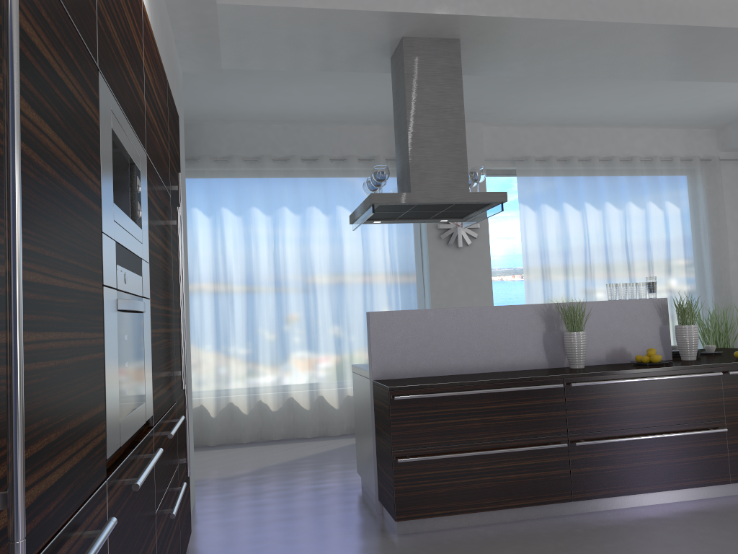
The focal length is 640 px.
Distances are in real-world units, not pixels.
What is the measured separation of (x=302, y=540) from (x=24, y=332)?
3.06 metres

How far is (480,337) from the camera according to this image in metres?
4.32

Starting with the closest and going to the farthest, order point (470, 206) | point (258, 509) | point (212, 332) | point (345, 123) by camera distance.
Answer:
point (258, 509)
point (470, 206)
point (212, 332)
point (345, 123)

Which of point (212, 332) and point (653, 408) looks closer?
point (653, 408)

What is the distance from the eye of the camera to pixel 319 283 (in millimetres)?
7115

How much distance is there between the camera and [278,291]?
700cm

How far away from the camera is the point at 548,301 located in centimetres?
762

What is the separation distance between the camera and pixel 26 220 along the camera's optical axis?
1.01 metres

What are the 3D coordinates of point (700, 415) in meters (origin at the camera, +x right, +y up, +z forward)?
(2.11, -0.88, 4.07)

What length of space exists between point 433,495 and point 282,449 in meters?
2.99

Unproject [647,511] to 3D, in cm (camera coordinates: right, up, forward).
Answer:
(170, -143, 390)

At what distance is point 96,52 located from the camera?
1566 millimetres

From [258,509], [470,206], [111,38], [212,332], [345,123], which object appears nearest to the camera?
[111,38]

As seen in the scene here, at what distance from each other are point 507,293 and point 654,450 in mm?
3854

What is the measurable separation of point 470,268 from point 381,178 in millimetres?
3163

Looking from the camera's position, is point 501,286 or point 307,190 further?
point 501,286

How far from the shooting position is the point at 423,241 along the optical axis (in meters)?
7.48

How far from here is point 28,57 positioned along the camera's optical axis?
105 cm

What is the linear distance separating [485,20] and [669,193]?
489 cm

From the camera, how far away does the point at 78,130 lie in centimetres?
137

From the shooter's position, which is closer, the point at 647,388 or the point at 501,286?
the point at 647,388

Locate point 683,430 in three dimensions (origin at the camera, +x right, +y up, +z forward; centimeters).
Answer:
(199, -97, 404)

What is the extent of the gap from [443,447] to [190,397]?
1919mm
